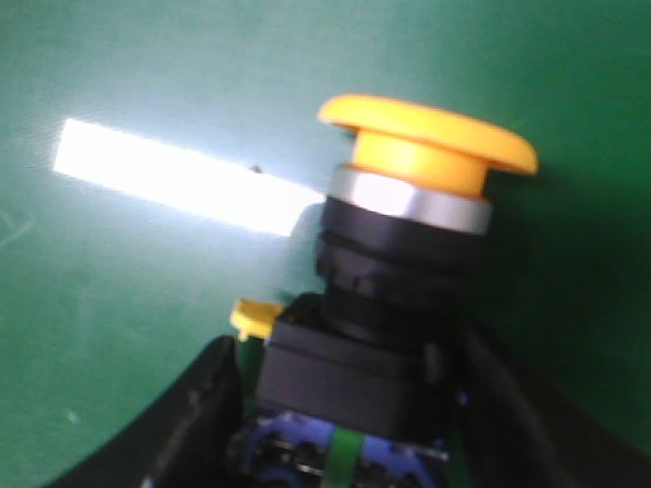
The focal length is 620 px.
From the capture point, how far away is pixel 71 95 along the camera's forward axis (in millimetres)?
130

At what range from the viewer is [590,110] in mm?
119

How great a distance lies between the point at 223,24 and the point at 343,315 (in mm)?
66

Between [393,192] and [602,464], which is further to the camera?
[393,192]

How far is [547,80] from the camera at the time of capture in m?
0.119

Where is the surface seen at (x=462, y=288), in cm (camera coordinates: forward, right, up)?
(10.3, 2.3, -0.7)

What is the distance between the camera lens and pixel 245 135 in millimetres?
126

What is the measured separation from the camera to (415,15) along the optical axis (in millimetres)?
122

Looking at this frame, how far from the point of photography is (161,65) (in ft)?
0.419

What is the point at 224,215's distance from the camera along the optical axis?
0.419ft

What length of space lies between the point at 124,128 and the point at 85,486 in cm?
7.7

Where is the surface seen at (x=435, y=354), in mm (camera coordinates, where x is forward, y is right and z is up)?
(102, 18, -18)

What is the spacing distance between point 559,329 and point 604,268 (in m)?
0.015

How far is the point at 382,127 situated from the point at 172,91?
5.1 cm

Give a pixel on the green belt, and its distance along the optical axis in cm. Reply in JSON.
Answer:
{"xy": [185, 177], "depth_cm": 12.8}

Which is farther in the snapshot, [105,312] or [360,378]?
[105,312]

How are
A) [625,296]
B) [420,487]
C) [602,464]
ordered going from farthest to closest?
1. [625,296]
2. [420,487]
3. [602,464]

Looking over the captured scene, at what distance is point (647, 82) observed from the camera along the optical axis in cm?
11.7
